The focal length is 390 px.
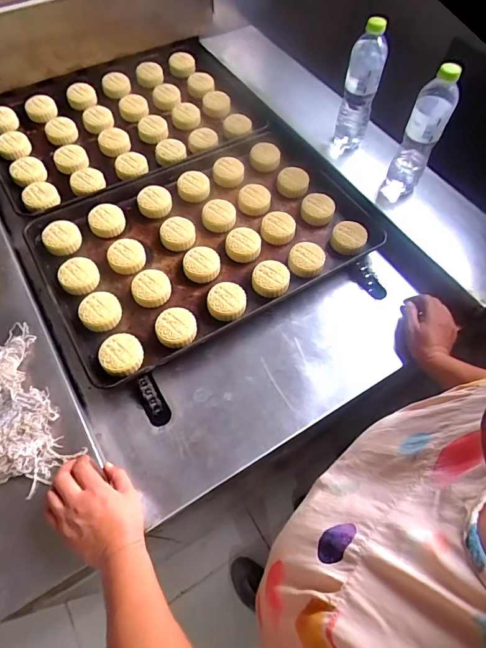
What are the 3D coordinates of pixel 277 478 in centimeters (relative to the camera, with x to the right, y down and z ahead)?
(10.7, 48.0, 122.2)

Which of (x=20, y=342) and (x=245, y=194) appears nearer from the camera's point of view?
(x=20, y=342)

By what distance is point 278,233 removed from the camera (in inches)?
30.42

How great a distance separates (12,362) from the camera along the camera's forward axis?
57.5cm

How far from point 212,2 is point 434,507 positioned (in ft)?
4.11

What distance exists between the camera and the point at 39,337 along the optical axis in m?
0.63

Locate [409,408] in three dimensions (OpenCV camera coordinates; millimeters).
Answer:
(165, 83, 390)

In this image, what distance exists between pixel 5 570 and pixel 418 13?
3.826 ft

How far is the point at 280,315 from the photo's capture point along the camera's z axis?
71.7 cm

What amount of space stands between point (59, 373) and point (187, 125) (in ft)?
2.21

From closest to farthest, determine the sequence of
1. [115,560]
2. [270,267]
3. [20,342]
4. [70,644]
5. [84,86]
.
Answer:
1. [115,560]
2. [20,342]
3. [270,267]
4. [84,86]
5. [70,644]

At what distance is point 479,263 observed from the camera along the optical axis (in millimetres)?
747

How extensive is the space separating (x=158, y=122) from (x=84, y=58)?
0.28 metres

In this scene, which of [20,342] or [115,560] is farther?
[20,342]

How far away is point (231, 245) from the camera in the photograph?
0.75m

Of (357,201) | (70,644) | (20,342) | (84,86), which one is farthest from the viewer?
(70,644)

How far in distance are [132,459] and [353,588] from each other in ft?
1.42

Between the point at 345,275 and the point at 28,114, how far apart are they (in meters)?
0.82

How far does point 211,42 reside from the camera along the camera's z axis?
1.10 m

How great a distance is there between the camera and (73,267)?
0.70 meters

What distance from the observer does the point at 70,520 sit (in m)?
0.46

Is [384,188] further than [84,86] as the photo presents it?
No

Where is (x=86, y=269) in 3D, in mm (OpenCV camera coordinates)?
(-281, -98, 706)
